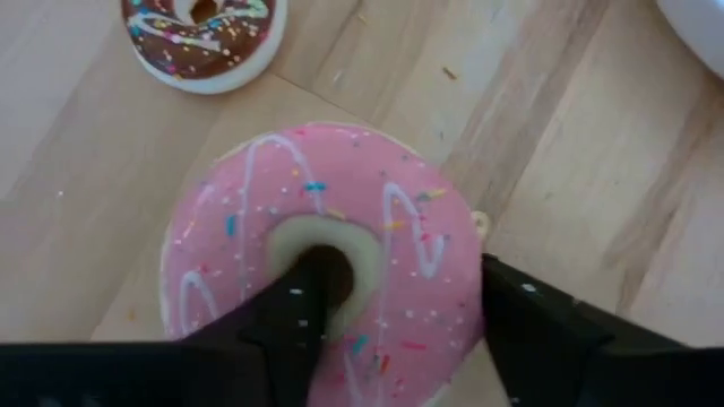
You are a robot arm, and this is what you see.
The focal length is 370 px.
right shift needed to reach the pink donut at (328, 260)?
no
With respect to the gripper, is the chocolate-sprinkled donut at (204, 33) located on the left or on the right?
left
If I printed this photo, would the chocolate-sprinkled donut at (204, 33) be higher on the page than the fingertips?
Yes.
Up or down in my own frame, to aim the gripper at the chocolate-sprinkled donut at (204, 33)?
Move up.
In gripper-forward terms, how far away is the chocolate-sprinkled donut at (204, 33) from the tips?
The chocolate-sprinkled donut at (204, 33): 1.4 centimetres.
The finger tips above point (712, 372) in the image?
Yes.
